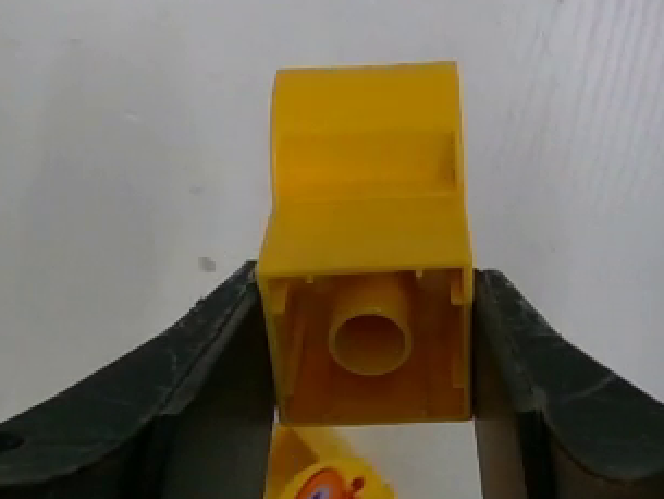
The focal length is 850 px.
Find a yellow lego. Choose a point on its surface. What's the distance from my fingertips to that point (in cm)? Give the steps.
Where the fingertips would meet: at (371, 284), depth: about 14.9 cm
Yellow lego: at (366, 245), depth: about 12.9 cm
Ahead = object depth - fingertip depth = 12.9 - 14.9 = -2.0 cm
Right of the fingertips: about 0.0 cm
Down from the fingertips: about -0.8 cm
Total distance = sqrt(ahead^2 + right^2 + down^2) = sqrt((-2.0)^2 + 0.0^2 + (-0.8)^2) = 2.2 cm
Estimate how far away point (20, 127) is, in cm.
25.5
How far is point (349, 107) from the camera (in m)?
0.14
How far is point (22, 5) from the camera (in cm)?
24.9
